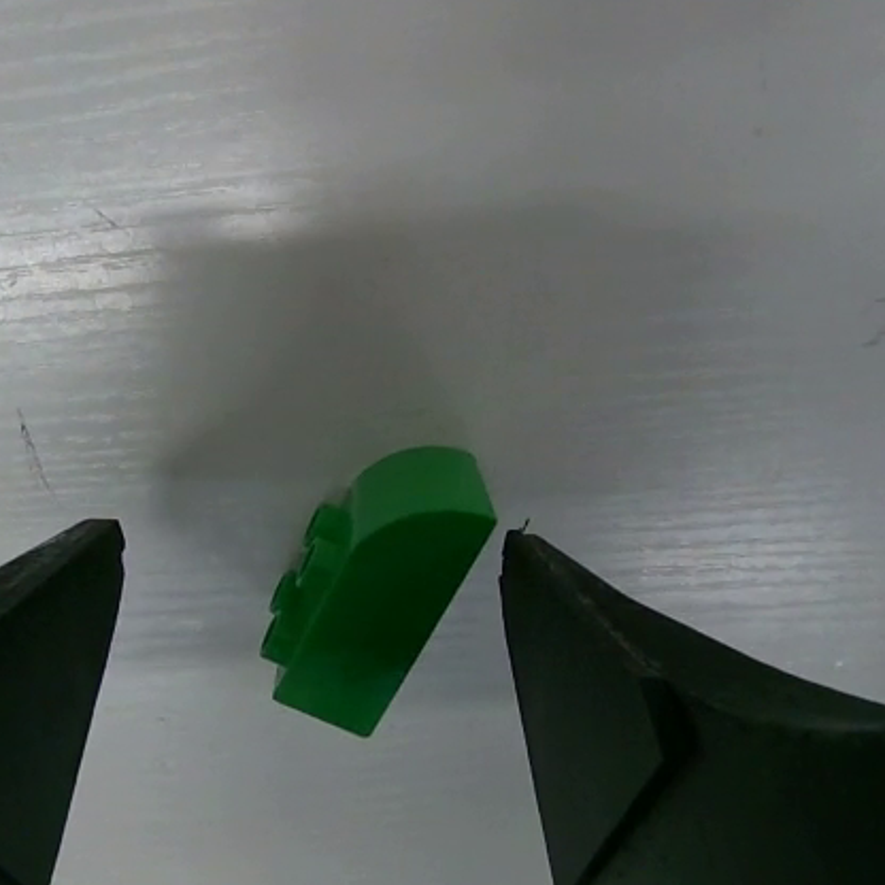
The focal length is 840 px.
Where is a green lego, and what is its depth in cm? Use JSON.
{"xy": [383, 583], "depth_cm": 13.8}
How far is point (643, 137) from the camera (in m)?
0.14
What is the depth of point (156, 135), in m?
0.15
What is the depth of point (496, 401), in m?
0.16
